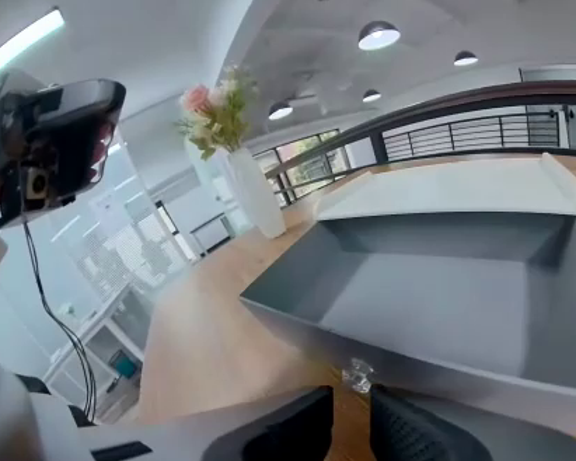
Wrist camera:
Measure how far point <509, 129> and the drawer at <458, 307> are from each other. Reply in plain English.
Point <509, 129> and the drawer at <458, 307> sit about 7106mm from each other.

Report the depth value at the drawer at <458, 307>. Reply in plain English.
From the lens, the drawer at <458, 307> is about 115mm away.

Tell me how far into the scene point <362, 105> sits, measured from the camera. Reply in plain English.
Looking through the camera, point <362, 105> is about 5871mm away.

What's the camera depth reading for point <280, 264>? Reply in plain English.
The depth of point <280, 264> is 206mm.

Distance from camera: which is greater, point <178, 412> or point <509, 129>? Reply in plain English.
Between point <178, 412> and point <509, 129>, the greater distance from the camera belongs to point <509, 129>.

